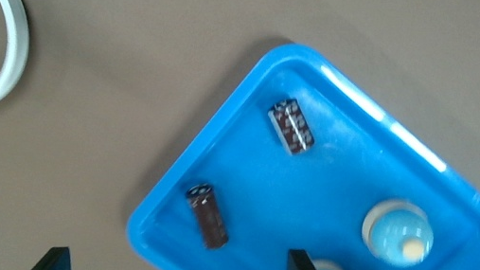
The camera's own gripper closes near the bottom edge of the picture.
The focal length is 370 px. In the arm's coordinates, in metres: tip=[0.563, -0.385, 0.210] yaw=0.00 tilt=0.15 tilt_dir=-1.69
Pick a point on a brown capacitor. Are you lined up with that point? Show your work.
Brown capacitor: pixel (202, 197)
Spot straight below the gripper: (194, 150)
Offset right in the picture ≈ 0.007 m
Offset up in the picture ≈ -0.049 m
Picture right, in the arm's axes = (cos(yaw), sin(yaw)) = (cos(0.00), sin(0.00)) = (1.000, 0.000)
Picture up, in the arm's axes = (-sin(yaw), cos(yaw)) = (0.000, 1.000)
Move = offset right × picture right + offset up × picture up = 0.007 × (1.000, 0.000) + (-0.049) × (0.000, 1.000) = (0.007, -0.049) m
New position = tip + move = (0.563, -0.385) + (0.007, -0.049) = (0.570, -0.434) m
Length of the move = √(0.007² + (-0.049)²) = 0.049 m
Lined up (within 0.02 m)? 0.049 ≥ 0.02, so no
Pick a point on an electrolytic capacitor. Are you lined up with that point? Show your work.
Electrolytic capacitor: pixel (286, 116)
Spot straight below the gripper: (194, 150)
Offset right in the picture ≈ 0.085 m
Offset up in the picture ≈ 0.032 m
Picture right, in the arm's axes = (cos(yaw), sin(yaw)) = (cos(0.00), sin(0.00)) = (1.000, 0.000)
Picture up, in the arm's axes = (-sin(yaw), cos(yaw)) = (0.000, 1.000)
Move = offset right × picture right + offset up × picture up = 0.085 × (1.000, 0.000) + 0.032 × (0.000, 1.000) = (0.085, 0.032) m
New position = tip + move = (0.563, -0.385) + (0.085, 0.032) = (0.648, -0.353) m
Length of the move = √(0.085² + 0.032²) = 0.091 m
Lined up (within 0.02 m)? 0.091 ≥ 0.02, so no
